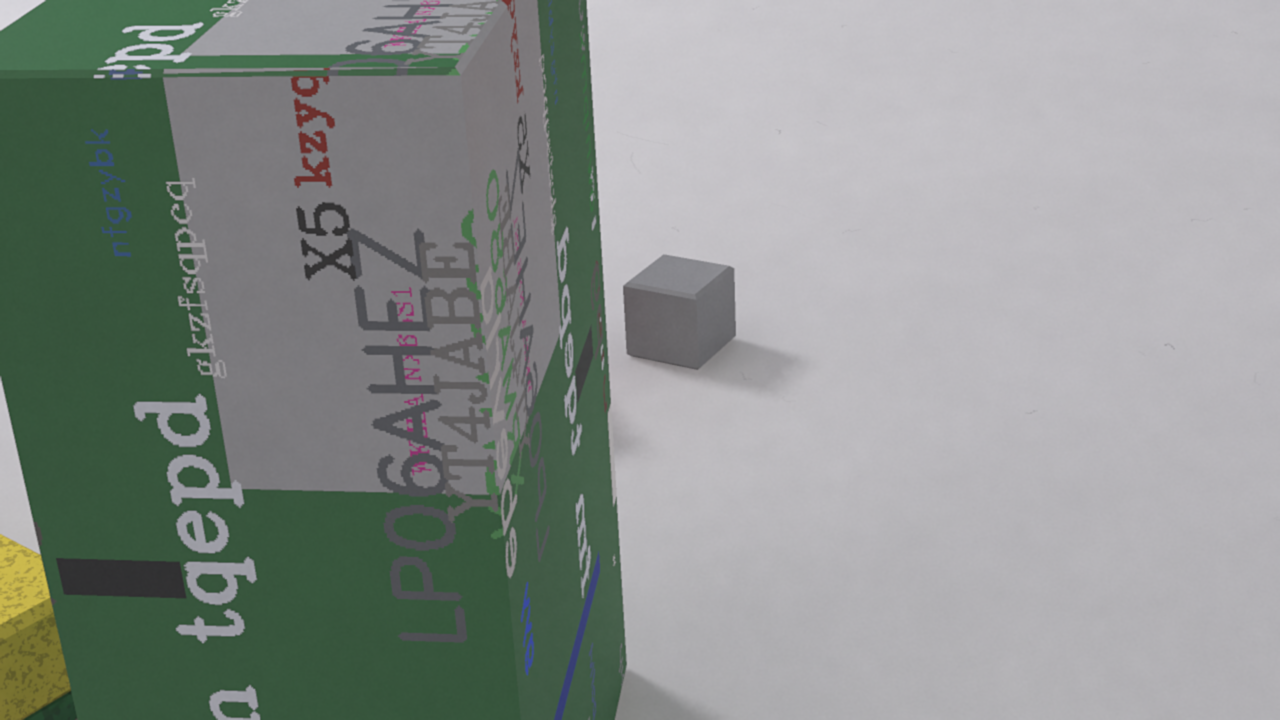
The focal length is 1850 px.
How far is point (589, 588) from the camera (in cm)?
32.1
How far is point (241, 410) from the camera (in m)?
0.244
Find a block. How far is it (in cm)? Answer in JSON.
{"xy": [680, 311], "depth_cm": 48.1}
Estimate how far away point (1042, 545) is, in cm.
40.3
